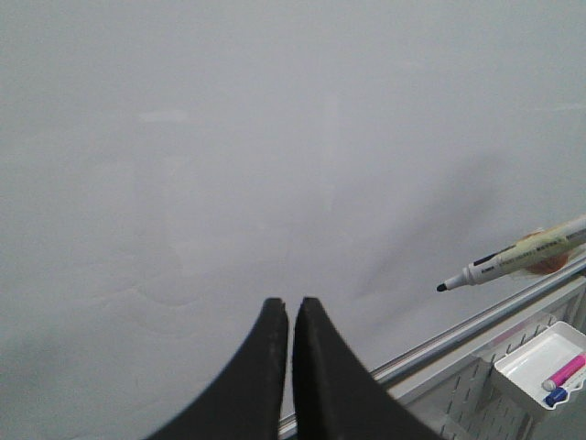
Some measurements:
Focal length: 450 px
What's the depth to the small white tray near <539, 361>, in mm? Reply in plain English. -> Measured from the camera, the small white tray near <539, 361> is 661 millimeters away.
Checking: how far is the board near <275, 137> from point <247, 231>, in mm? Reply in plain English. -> The direct distance between the board near <275, 137> and point <247, 231> works out to 56 millimeters.
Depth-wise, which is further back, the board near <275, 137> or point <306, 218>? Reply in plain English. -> Between the board near <275, 137> and point <306, 218>, the object deeper in the scene is point <306, 218>.
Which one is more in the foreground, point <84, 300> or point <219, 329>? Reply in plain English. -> Looking at point <84, 300> and point <219, 329>, what sits nearer the lens is point <84, 300>.
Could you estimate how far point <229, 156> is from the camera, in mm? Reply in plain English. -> Relative to the camera, point <229, 156> sits at a depth of 234 millimeters.
